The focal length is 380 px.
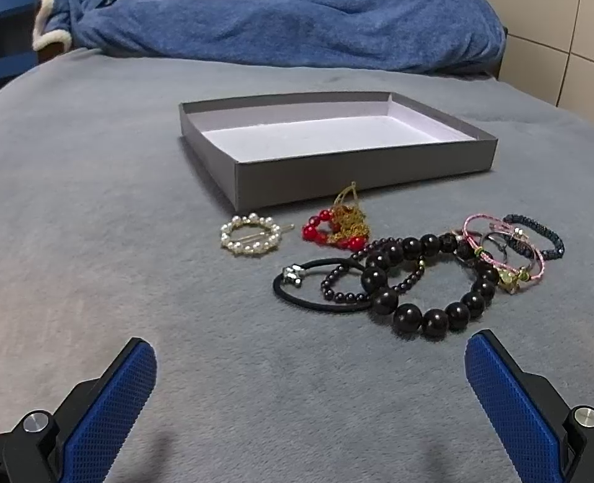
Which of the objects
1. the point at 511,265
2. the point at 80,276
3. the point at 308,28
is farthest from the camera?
the point at 308,28

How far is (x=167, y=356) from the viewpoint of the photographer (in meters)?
0.159

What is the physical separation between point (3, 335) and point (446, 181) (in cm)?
36.2

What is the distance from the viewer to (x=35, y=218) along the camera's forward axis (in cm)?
23.7

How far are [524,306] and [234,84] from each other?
57.9 cm

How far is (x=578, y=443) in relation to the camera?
54 mm

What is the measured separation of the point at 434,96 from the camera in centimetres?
68.8

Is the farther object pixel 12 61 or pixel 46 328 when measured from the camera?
pixel 12 61

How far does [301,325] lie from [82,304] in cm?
11.7

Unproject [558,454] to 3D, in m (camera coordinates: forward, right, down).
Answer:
(0.054, 0.052, 0.043)

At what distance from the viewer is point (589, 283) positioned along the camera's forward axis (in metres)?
0.219

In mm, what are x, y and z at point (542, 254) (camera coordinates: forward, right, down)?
(242, 183, 11)

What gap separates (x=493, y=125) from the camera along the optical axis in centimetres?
54.9

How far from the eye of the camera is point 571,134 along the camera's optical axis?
592 mm

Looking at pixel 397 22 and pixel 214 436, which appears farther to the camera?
pixel 397 22

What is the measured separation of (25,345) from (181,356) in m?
0.084

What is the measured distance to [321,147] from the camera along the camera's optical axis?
37.8cm

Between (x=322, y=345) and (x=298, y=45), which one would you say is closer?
(x=322, y=345)

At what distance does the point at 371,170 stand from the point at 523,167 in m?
0.247

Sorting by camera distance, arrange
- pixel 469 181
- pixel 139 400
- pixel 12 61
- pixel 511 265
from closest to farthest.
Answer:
pixel 139 400, pixel 511 265, pixel 469 181, pixel 12 61

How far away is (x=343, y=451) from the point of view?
0.127m

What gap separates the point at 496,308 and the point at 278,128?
1.019 ft

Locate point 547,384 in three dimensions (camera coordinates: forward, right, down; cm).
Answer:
(7.4, 6.1, 3.6)
